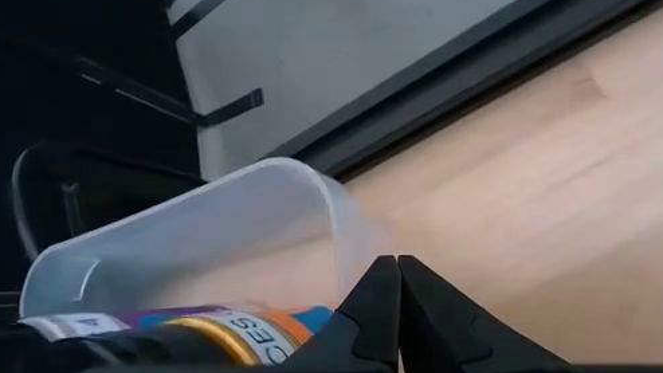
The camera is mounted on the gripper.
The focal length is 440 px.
Please verify whether the lens is less than 8 centimeters from the jar at (222,332).
[A] No [B] Yes
A
Tell me the distance from the viewpoint to pixel (291,19).
[A] 1170.3 centimeters [B] 132.3 centimeters [C] 565.8 centimeters [D] 273.5 centimeters
B
Please estimate how far pixel (77,24) lies from the jar at (222,332).
[A] 127.8 centimeters [B] 254.9 centimeters [C] 508.1 centimeters
A
Judge whether pixel (219,244) lies more than 34 centimeters away from the camera.
[A] No [B] Yes
A
